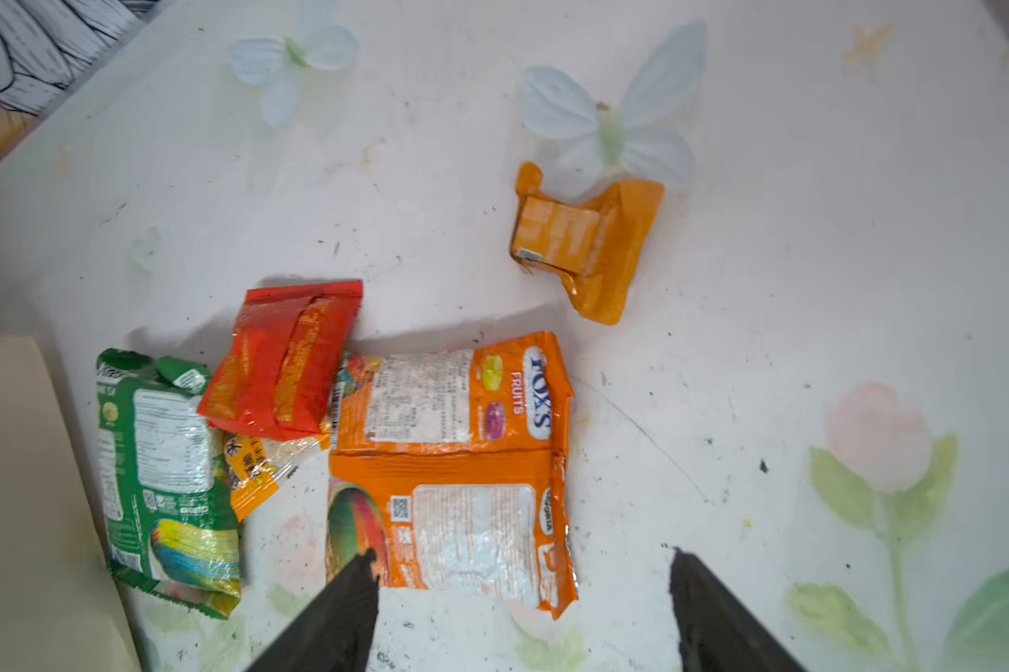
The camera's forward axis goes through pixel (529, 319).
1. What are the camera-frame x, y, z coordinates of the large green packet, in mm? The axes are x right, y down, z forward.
(-224, 105, 257)
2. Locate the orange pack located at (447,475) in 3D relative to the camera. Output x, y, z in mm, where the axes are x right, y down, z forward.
(-37, 60, 203)
